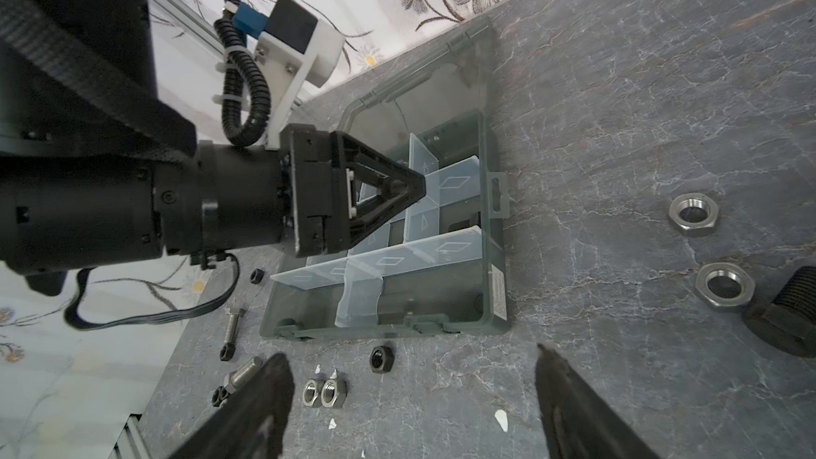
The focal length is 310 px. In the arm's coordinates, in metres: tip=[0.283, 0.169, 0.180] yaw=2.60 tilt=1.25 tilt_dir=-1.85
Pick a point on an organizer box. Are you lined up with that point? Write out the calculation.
Organizer box: at (494, 262)
Where the gripper would land if lowered straight down: (576, 419)
Gap right in the picture: about -0.019 m
Gap up in the picture: about 0.094 m
Picture right, in the arm's axes = (cos(yaw), sin(yaw)) = (cos(2.60), sin(2.60)) = (-0.857, 0.516)
Picture up, in the arm's axes = (-sin(yaw), cos(yaw)) = (-0.516, -0.857)
Move = gap right * picture right + gap up * picture up = -0.019 * (-0.857, 0.516) + 0.094 * (-0.516, -0.857) = (-0.032, -0.090) m
New position = tip + move = (0.283, 0.169) + (-0.032, -0.090) = (0.251, 0.079) m
Distance to move = sqrt((-0.032)^2 + (-0.090)^2) = 0.096 m
Lined up (within 0.02 m)? 0.096 >= 0.02, so no
